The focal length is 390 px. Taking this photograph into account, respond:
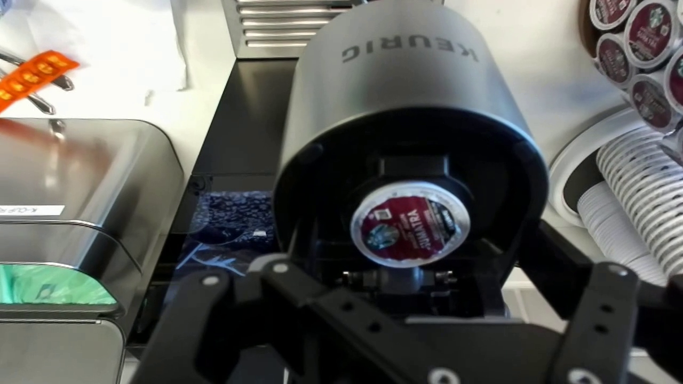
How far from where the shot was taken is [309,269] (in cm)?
12.7

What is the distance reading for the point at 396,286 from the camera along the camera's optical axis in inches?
8.07

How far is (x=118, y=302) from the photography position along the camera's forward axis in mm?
412

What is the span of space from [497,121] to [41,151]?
0.515m

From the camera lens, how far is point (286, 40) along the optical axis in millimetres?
382

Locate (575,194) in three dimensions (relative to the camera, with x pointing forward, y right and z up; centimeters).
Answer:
(58.1, 34.1, -0.1)

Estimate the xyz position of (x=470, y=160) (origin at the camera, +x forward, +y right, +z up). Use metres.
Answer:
(0.159, 0.051, 0.013)

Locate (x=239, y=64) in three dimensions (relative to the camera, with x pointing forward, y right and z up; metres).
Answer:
(0.391, -0.105, 0.129)

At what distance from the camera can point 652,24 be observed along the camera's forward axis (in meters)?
0.300

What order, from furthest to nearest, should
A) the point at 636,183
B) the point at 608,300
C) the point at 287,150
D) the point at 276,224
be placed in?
the point at 636,183 → the point at 276,224 → the point at 287,150 → the point at 608,300

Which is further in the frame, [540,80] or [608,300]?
[540,80]

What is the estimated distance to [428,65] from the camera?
5.98 inches

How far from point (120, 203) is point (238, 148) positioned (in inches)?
8.01

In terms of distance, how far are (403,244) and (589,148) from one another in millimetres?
446

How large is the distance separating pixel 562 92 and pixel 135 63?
501mm

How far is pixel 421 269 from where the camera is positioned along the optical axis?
209 millimetres

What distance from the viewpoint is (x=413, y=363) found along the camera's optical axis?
72mm

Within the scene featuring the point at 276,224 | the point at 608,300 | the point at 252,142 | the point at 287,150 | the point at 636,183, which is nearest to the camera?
the point at 608,300

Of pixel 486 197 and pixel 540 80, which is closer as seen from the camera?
pixel 486 197

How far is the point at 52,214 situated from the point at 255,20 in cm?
27.6

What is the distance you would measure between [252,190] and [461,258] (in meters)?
0.148

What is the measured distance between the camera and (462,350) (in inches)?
3.41

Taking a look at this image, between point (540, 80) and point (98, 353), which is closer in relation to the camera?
point (98, 353)
